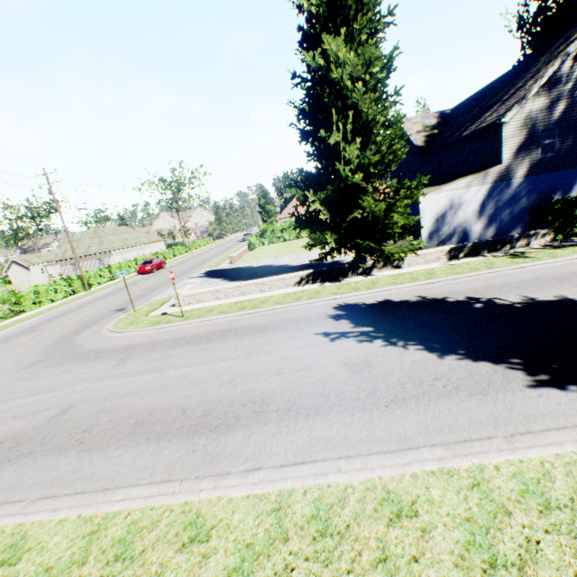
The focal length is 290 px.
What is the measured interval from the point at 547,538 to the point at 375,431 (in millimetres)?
2375

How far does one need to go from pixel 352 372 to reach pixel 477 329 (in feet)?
12.7

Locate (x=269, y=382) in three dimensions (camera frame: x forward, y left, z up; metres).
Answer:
(7.23, 0.49, -2.36)

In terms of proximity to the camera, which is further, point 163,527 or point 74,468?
point 74,468

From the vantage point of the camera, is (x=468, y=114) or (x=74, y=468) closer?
(x=74, y=468)

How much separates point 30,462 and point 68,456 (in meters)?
0.84

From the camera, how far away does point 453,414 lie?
5180 mm

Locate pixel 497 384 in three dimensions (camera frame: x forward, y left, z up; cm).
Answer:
(570, -413, -190)

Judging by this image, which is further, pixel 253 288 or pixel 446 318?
pixel 253 288

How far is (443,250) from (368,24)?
10.6 metres

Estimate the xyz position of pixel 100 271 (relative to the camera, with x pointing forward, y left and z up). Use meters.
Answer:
(33.00, 21.50, 1.91)

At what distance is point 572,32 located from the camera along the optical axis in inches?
646

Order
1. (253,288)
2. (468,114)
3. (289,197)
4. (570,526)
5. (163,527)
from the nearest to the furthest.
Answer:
(570,526) < (163,527) < (253,288) < (468,114) < (289,197)

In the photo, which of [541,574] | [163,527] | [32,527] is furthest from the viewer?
[32,527]

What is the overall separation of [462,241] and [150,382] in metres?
19.1

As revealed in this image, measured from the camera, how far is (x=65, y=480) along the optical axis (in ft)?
17.5

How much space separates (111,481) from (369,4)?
60.9ft

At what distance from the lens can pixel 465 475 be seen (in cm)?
394

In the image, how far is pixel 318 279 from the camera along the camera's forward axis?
51.2 ft

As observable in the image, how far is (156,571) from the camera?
138 inches

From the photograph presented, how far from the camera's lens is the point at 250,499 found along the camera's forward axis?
4.18 meters

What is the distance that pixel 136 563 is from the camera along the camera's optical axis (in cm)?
363

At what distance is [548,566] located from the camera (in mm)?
2895
